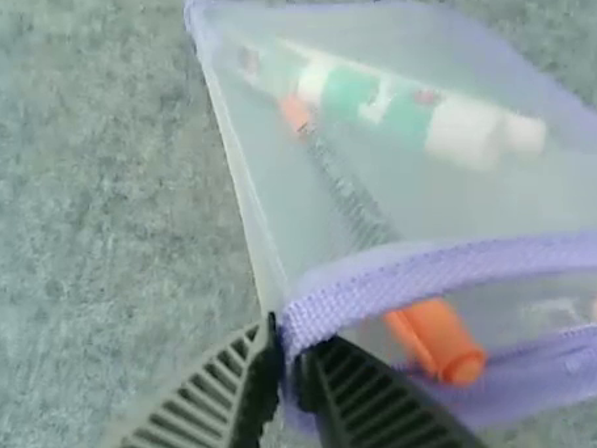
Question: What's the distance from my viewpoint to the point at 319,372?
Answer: Approx. 110 mm.

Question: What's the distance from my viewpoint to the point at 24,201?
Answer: Approx. 258 mm.

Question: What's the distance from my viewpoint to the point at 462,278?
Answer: Approx. 117 mm.

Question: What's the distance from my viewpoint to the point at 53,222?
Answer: Approx. 258 mm.

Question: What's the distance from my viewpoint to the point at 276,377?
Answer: Approx. 122 mm.

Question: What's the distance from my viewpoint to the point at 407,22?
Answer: Approx. 290 mm.

